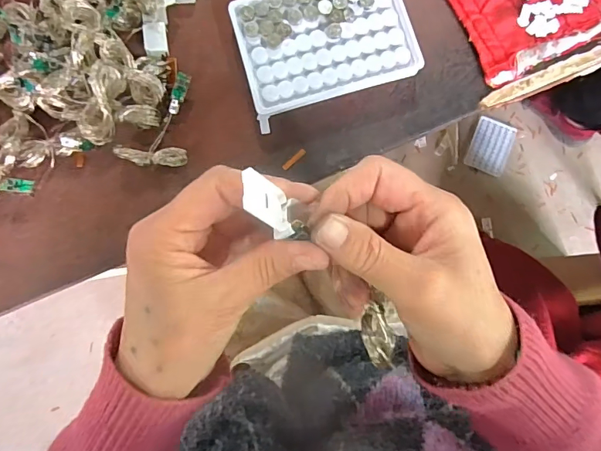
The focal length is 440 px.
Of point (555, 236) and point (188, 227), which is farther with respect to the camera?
point (555, 236)

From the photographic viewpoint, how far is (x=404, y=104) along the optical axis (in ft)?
1.104

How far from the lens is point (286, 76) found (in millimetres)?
324

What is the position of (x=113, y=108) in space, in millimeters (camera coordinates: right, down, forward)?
(-143, -92, 334)

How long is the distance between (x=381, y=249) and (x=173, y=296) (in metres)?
0.095

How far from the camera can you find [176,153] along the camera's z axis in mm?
334

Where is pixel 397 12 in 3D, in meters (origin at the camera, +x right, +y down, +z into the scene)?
(0.076, -0.167, 0.321)

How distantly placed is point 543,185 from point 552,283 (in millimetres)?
592

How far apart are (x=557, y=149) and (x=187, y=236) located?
109.8 cm

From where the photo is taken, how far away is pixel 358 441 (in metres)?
0.277

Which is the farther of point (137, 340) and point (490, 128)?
point (490, 128)

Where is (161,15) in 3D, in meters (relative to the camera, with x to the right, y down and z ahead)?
(-0.111, -0.171, 0.340)

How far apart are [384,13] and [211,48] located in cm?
14.3

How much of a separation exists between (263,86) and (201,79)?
5.9 centimetres

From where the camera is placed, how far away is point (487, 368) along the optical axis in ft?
0.671

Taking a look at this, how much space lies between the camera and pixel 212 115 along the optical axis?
0.344m

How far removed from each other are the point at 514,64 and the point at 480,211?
2.385 ft

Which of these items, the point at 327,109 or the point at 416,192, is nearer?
the point at 416,192

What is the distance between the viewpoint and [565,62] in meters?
0.329

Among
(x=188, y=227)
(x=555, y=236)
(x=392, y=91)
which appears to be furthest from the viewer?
(x=555, y=236)

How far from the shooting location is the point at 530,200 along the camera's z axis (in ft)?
3.353

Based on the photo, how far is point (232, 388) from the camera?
0.394 meters

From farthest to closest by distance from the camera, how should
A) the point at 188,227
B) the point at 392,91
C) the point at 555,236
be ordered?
the point at 555,236, the point at 392,91, the point at 188,227
